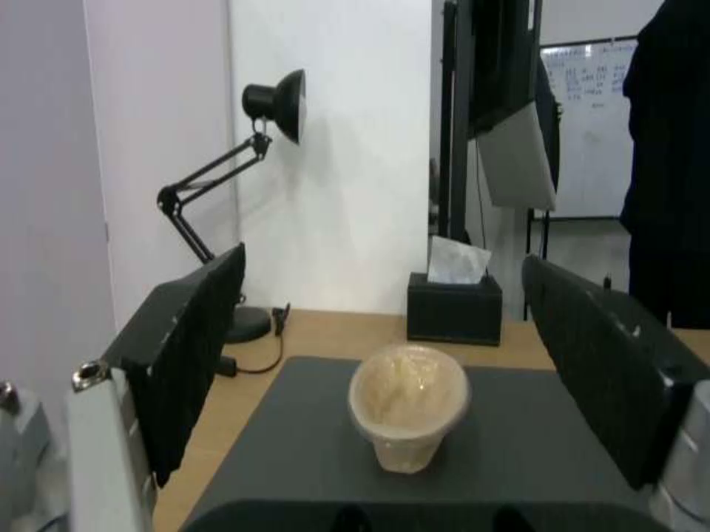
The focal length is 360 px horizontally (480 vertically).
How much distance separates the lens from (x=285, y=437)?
512 mm

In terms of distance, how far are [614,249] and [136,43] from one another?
10.280 feet

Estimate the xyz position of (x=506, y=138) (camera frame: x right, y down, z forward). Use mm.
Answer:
(813, -508, 1899)

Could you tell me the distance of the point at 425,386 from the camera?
53.9 centimetres

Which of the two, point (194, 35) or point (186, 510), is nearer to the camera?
point (186, 510)

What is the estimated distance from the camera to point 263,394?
0.62 m

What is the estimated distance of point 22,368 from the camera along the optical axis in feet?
2.70

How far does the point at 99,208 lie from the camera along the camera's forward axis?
103.2 cm

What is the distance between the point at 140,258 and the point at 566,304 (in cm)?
117.2

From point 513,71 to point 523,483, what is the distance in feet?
2.26

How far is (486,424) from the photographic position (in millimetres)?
527

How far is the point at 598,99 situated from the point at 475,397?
2.70 meters

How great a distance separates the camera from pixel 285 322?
90.8 centimetres

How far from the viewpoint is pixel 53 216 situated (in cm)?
88.6

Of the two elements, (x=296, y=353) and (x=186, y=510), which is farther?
(x=296, y=353)

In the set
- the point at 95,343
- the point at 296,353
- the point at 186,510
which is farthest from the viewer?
the point at 95,343

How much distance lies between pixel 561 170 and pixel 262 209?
247.5cm

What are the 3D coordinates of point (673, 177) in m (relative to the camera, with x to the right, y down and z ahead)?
(0.991, -0.206, 1.105)

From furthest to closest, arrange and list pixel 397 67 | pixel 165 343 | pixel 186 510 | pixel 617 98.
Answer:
pixel 617 98 > pixel 397 67 > pixel 186 510 > pixel 165 343

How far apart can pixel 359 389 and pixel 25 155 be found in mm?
870

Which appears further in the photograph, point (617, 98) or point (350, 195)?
point (617, 98)

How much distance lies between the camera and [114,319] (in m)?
1.09

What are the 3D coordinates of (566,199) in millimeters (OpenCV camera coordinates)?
(1588, -374, 2673)
